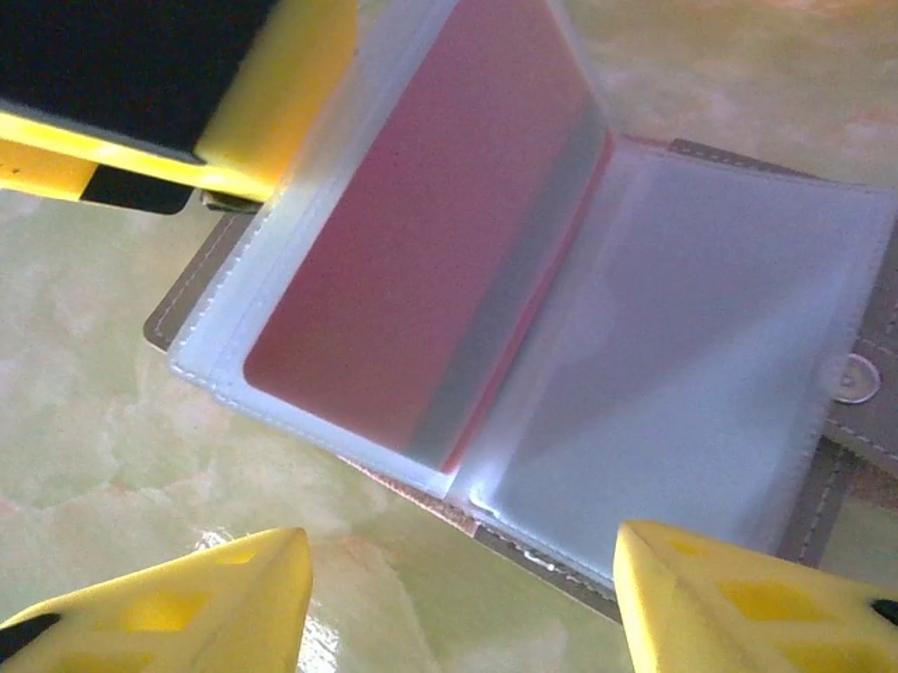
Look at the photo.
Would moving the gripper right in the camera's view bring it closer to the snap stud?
Yes.

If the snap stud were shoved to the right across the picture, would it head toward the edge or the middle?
The edge.

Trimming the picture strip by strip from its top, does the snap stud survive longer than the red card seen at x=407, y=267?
Yes.

